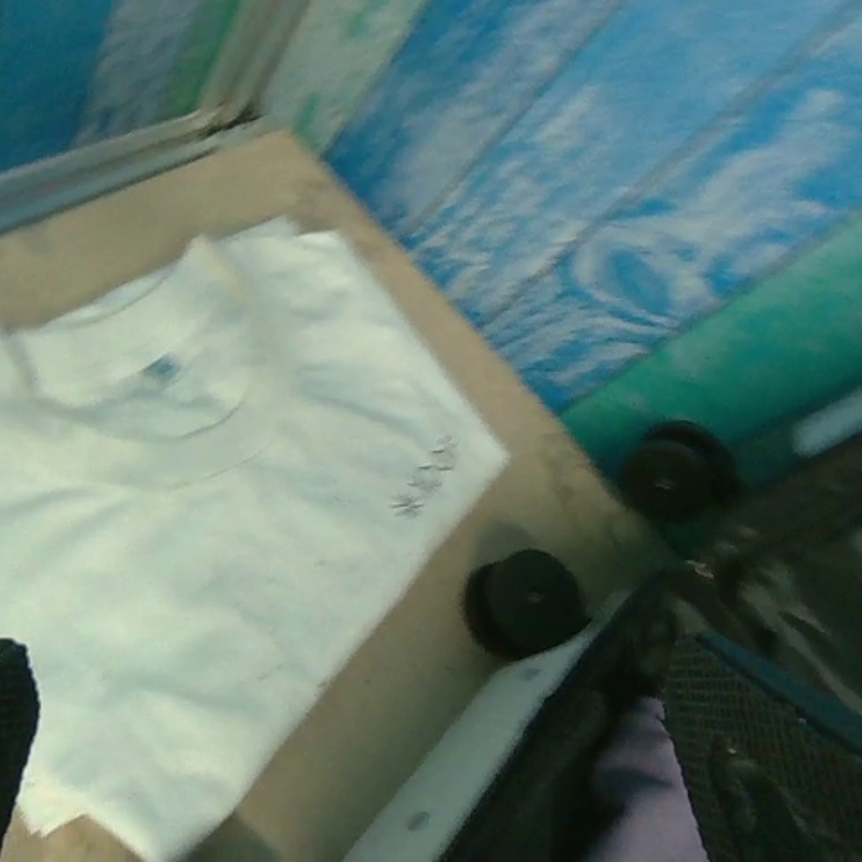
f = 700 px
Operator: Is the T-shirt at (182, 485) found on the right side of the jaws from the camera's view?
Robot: No
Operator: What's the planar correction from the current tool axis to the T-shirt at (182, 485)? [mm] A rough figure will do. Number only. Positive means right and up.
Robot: (-88, -119)
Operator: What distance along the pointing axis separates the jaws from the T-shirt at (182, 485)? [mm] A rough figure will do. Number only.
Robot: 245
